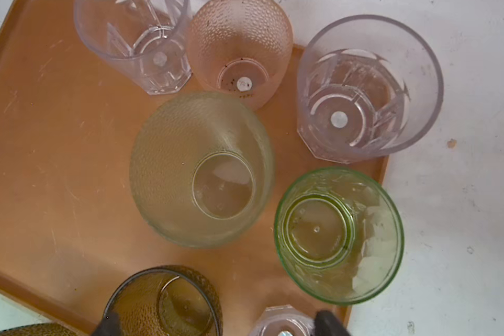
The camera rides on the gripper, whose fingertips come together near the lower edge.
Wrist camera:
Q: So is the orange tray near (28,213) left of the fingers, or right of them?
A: Left
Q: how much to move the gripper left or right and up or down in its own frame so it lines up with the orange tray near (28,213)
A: Left by 6.4 inches, then down by 4.7 inches
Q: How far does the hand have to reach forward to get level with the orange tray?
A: 7.6 inches
